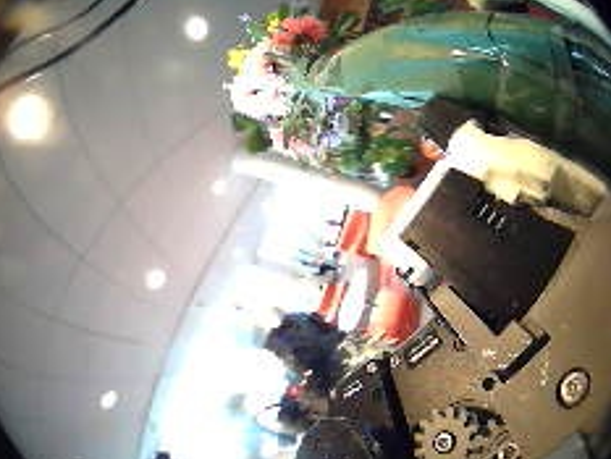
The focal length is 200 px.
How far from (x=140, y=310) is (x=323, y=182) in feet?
10.587

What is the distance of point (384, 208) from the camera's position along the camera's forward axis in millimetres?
2649

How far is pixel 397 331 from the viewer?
996mm

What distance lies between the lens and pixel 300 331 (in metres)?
0.327

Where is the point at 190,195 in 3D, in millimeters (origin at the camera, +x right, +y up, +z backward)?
(-1495, 452, -2366)

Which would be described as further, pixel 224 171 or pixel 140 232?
pixel 224 171

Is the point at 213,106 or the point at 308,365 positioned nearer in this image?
the point at 308,365

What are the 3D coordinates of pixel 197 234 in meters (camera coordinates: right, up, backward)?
(-1.616, -0.067, -2.789)

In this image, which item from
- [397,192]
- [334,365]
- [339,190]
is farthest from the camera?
[339,190]

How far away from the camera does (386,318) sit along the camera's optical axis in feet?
3.651

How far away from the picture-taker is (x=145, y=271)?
1.890 metres

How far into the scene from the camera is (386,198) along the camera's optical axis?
8.793ft

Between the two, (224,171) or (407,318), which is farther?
(224,171)

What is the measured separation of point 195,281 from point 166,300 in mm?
661

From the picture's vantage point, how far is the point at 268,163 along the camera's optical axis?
3.319 metres

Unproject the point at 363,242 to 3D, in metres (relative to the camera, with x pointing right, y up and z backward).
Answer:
(0.983, -0.220, -3.308)

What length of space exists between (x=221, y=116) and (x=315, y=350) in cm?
299.4

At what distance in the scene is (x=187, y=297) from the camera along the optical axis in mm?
2856

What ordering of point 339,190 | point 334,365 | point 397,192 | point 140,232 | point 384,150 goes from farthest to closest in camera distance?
point 339,190 → point 397,192 → point 140,232 → point 384,150 → point 334,365

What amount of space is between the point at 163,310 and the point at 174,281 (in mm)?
455

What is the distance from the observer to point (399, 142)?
1075 millimetres

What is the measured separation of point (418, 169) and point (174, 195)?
3258mm

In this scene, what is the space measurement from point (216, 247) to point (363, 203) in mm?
2685
